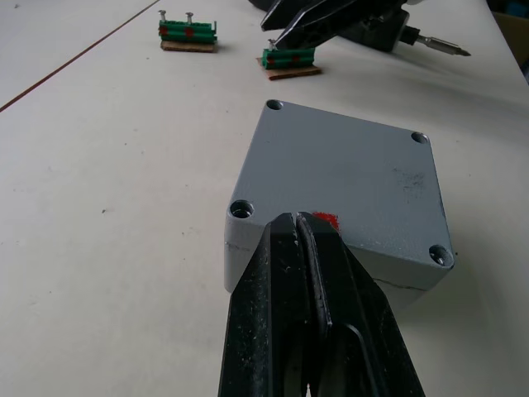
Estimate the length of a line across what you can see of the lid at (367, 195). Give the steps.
True span ≈ 7.4 cm
Endpoints: (246, 157), (445, 220)
Span in pixels = √((445 − 246)² + (220 − 157)²) = 209 px
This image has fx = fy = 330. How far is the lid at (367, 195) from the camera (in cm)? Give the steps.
Depth = focal length × true span / span in pixels = 330 × 7.4 / 209 = 11.7 cm
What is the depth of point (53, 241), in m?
0.150
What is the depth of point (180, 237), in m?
0.160
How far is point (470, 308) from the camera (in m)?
0.154
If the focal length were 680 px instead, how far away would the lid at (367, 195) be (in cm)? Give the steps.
Depth = focal length × true span / span in pixels = 680 × 7.4 / 209 = 24.1 cm
